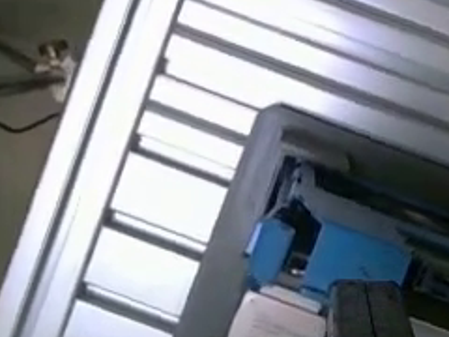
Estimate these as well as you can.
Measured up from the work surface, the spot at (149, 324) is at 0.00 meters.
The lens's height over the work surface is 0.36 meters.
